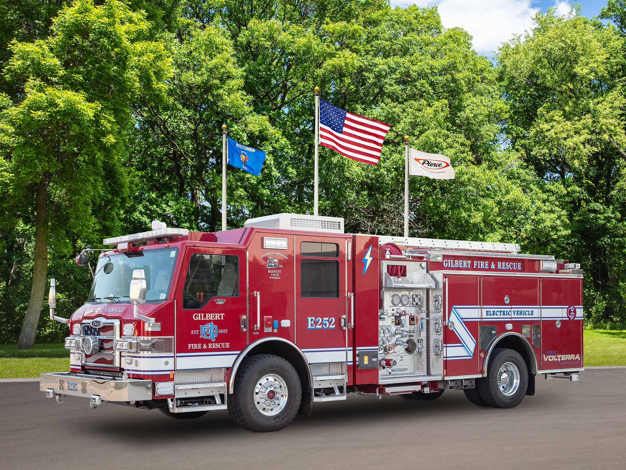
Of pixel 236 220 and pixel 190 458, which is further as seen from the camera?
pixel 236 220

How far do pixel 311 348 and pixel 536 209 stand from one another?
3068 cm

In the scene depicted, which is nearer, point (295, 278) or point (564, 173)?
point (295, 278)

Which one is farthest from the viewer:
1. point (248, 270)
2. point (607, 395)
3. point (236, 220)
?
point (236, 220)

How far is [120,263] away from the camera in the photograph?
35.1 feet

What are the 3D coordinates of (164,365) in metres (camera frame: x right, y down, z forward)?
(-1.97, 1.73, 9.27)

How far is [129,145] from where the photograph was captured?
31.0m

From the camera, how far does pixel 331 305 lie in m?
11.0

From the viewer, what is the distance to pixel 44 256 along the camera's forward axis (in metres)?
25.4

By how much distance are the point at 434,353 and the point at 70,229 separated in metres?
17.6

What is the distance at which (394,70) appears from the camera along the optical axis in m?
34.9

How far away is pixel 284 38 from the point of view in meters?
32.7

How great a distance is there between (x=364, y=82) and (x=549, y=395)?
76.4ft

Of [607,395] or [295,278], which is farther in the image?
[607,395]

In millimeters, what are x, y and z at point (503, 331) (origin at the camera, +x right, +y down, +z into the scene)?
(3557, 1806, 13020)

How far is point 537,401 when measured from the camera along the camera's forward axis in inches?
554

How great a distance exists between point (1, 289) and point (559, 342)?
90.0 ft

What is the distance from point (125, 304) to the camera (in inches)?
389

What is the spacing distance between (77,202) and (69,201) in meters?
1.18

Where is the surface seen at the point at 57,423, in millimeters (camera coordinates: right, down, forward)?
(-4102, 3027, 11205)

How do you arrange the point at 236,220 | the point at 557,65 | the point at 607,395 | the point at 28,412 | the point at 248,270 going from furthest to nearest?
the point at 557,65 → the point at 236,220 → the point at 607,395 → the point at 28,412 → the point at 248,270

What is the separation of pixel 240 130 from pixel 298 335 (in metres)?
20.2

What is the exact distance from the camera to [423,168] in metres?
19.6
